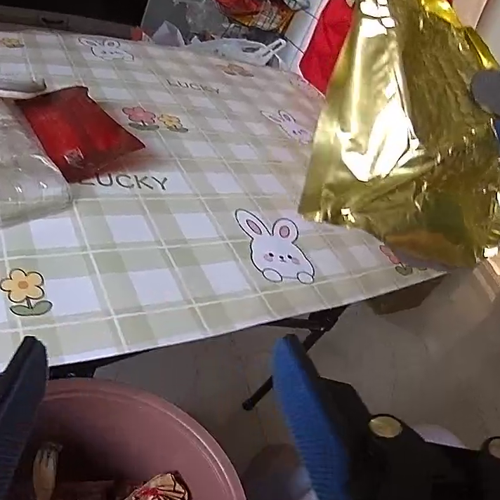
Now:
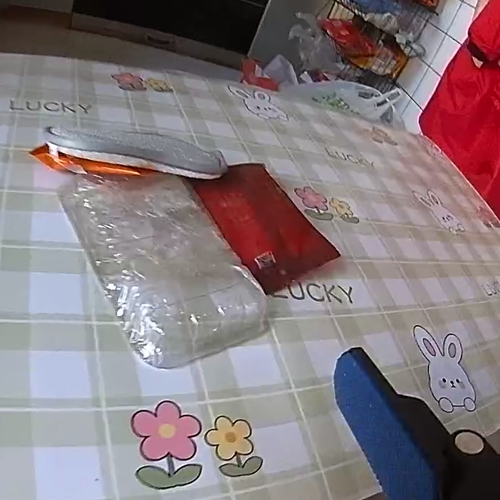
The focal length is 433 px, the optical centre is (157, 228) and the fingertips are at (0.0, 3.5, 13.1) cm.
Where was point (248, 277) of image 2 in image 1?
[50, 165]
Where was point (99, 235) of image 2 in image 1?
out of view
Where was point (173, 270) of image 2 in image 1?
out of view
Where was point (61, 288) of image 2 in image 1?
out of view
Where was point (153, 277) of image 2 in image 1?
out of view
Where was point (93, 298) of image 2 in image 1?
out of view
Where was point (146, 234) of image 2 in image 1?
out of view
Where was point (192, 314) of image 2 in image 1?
out of view
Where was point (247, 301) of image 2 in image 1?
[48, 183]
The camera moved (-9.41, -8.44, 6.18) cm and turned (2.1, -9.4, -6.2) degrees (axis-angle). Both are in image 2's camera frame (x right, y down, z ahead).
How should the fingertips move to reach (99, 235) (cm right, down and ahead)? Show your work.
Same point in image 1: out of view, so can't triangulate
Depth by eye ≈ 31.6 cm
Right of the camera = (x - centre x) × depth / focal length = (99 - 157) × 31.6 / 433 = -4.2 cm
Down from the camera = (y - centre y) × depth / focal length = (235 - 228) × 31.6 / 433 = 0.5 cm
From the fingertips = (right, down, depth) - fingertips = (-4.2, 0.5, 31.6) - (0.0, 3.5, 13.1) = (-4.2, -3.0, 18.5) cm
Between the fingers? no
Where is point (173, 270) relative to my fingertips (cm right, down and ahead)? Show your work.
Same point in image 1: out of view, so can't triangulate
Depth by eye ≈ 30.7 cm
Right of the camera = (x - centre x) × depth / focal length = (173 - 157) × 30.7 / 433 = 1.1 cm
Down from the camera = (y - centre y) × depth / focal length = (270 - 228) × 30.7 / 433 = 3.0 cm
From the fingertips = (right, down, depth) - fingertips = (1.1, 3.0, 30.7) - (0.0, 3.5, 13.1) = (1.1, -0.5, 17.6) cm
Between the fingers? no
